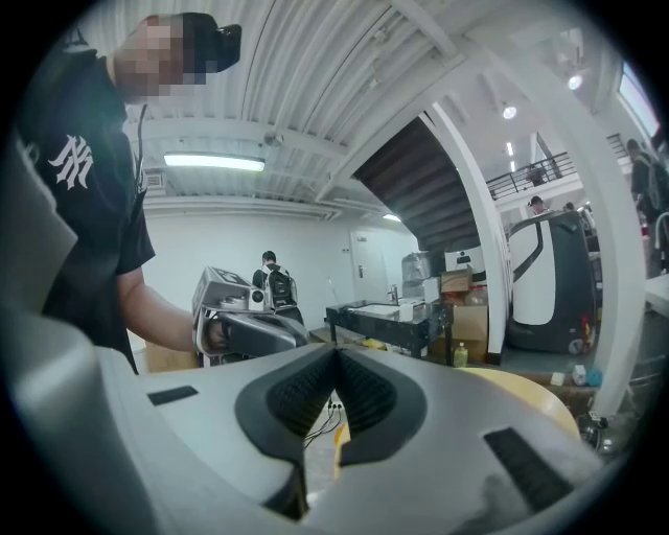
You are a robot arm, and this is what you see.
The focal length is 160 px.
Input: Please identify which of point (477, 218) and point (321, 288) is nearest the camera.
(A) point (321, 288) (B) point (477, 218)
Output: (B)
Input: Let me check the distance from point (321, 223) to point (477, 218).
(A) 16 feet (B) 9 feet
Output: (B)
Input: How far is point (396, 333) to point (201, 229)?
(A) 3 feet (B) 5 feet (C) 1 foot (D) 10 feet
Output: (D)
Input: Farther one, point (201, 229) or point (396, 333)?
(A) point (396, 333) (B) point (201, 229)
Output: (B)
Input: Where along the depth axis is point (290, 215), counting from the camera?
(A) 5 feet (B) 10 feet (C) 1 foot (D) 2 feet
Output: (B)
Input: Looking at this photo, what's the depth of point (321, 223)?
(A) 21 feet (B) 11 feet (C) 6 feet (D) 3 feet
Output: (B)
